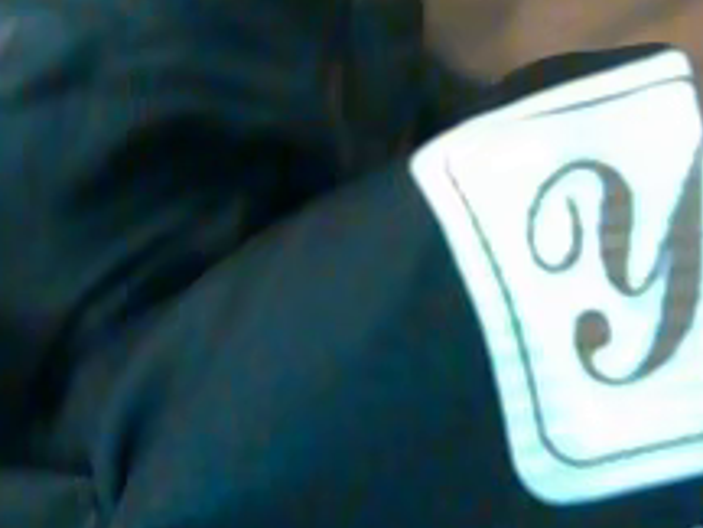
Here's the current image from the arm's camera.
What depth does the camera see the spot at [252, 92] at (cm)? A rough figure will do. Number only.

24

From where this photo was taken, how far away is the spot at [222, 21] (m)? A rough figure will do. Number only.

0.24

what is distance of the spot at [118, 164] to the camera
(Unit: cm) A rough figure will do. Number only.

24

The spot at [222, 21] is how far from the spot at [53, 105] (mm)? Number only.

44

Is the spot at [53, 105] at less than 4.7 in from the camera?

No

